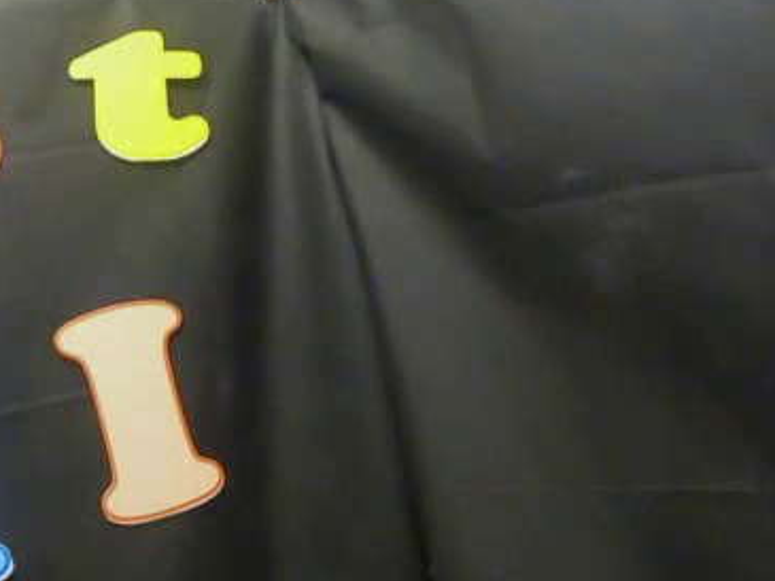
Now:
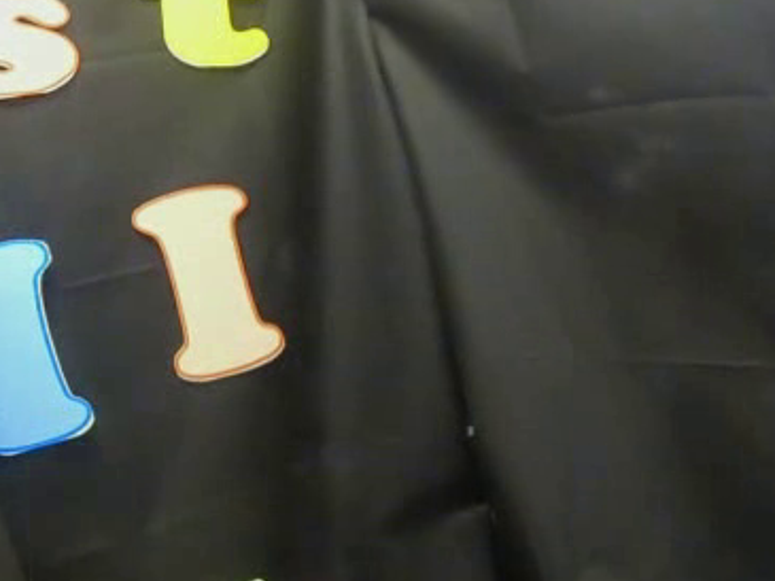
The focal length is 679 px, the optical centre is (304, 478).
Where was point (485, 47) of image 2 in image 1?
[440, 132]
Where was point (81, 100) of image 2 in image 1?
[3, 200]
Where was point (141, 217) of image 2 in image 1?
[63, 338]
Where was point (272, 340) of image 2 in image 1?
[210, 476]
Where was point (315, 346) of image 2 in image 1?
[260, 479]
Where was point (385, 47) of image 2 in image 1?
[336, 133]
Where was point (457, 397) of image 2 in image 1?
[416, 528]
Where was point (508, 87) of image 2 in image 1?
[466, 177]
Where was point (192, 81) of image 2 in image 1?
[124, 177]
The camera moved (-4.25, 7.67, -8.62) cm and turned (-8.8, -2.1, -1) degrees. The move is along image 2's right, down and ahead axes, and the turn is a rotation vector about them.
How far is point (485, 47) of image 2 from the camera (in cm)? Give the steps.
Same point in image 1: (440, 132)
Lens distortion: too large to triangulate
Depth ≈ 72.5 cm
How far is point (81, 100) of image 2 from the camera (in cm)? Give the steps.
Same point in image 1: (3, 200)
Lens distortion: too large to triangulate
Depth ≈ 78.0 cm
